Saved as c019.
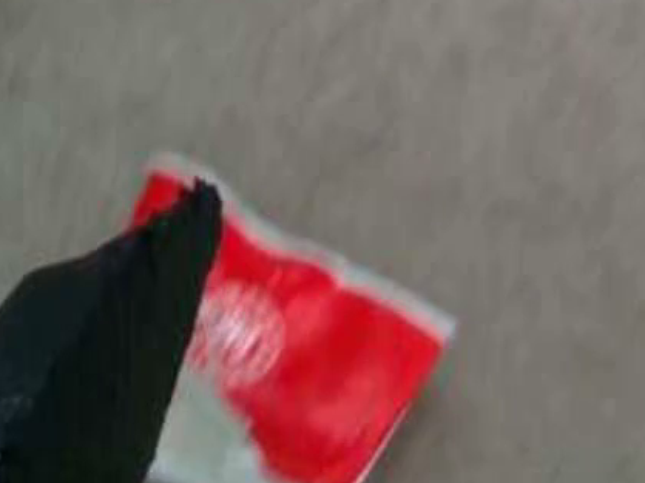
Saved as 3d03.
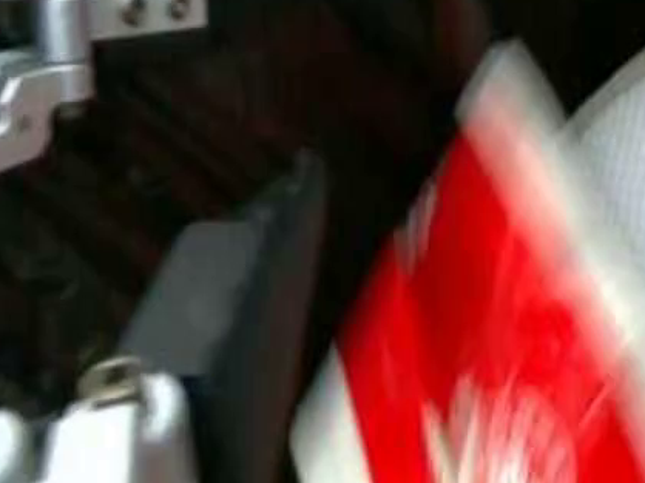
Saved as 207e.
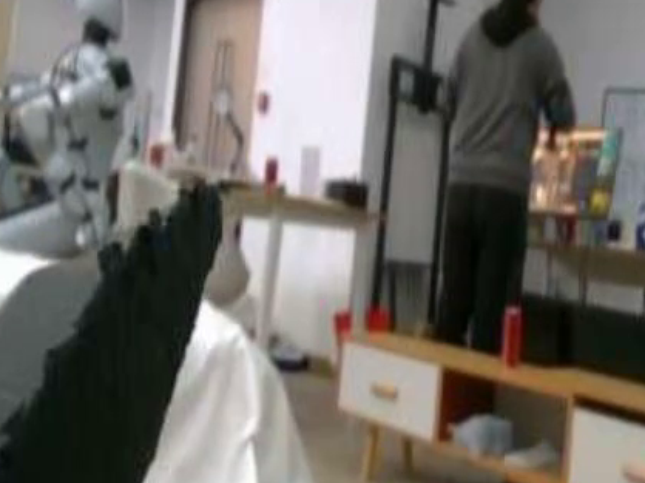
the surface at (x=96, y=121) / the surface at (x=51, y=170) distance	222 millimeters
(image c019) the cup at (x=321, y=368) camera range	313 millimeters
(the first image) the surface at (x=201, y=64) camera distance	404 millimeters
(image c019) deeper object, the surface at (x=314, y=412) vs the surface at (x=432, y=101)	the surface at (x=432, y=101)
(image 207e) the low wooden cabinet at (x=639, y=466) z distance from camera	1747 millimeters
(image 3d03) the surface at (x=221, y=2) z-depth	181 millimeters
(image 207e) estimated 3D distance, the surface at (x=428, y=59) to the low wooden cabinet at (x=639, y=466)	2997 millimeters
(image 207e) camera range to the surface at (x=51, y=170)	2641 millimeters
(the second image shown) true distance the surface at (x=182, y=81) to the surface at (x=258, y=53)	19 millimeters
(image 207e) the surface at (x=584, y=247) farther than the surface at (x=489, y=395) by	964 millimeters
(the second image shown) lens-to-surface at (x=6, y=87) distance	155 millimeters
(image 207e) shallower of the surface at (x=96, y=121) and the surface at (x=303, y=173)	the surface at (x=96, y=121)
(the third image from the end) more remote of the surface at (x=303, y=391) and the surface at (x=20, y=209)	the surface at (x=20, y=209)
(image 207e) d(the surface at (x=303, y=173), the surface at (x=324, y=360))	885 millimeters
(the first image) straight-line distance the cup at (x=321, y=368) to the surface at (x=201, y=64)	154 millimeters
